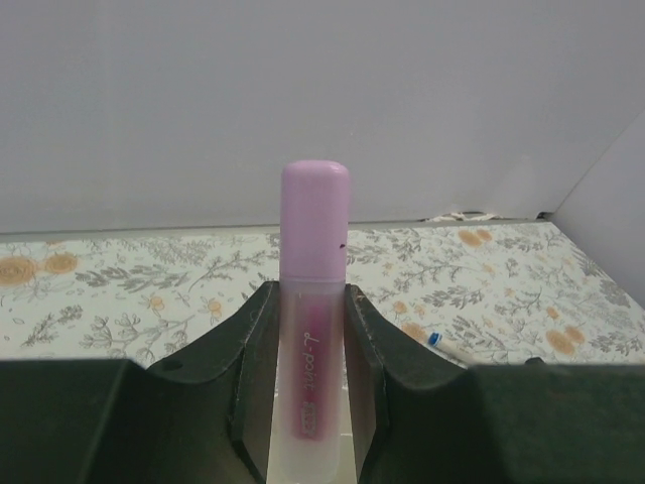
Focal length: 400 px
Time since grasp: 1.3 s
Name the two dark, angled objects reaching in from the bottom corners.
Gripper fingers

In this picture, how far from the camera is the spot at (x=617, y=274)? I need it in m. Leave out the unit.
0.71

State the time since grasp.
The time since grasp is 1.3 s.

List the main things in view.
Gripper fingers, a pink-purple pen-like tube, a floral surface, a small blue-tipped item, a plain wall

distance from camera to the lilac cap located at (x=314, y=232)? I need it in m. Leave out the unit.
0.14

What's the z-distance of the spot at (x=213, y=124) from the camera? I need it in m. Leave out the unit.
0.43

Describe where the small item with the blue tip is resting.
It is lying on the floral-patterned surface.

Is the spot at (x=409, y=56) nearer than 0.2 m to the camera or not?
no

